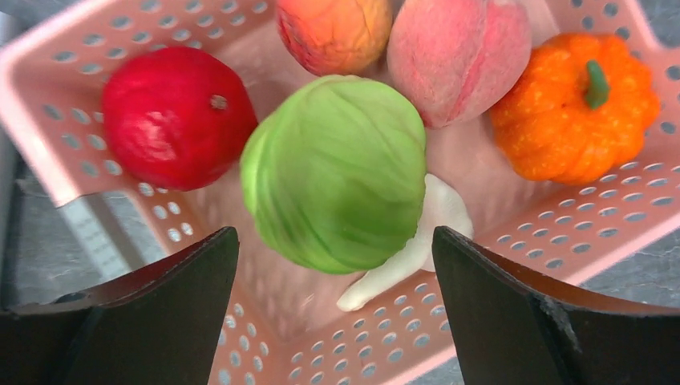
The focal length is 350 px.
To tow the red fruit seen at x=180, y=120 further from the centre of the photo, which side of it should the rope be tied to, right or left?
left
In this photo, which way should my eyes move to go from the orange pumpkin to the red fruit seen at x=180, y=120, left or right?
left
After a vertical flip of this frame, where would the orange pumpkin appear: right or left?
right
